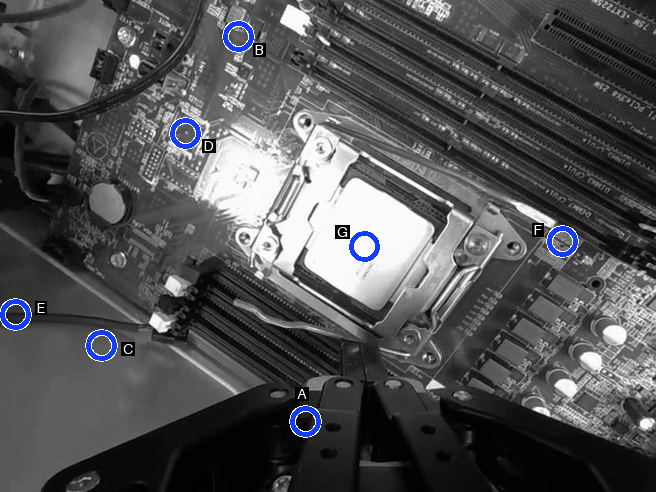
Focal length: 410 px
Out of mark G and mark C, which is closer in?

That would be mark G.

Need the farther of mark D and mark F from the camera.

I'd go with mark D.

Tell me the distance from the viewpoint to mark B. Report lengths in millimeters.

Estimated at 161 mm.

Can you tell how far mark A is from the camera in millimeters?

Close to 104 mm.

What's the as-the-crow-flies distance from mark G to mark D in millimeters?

Best guess: 93 mm.

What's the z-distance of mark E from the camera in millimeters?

160 mm.

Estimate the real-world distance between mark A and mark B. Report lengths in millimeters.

approx 146 mm

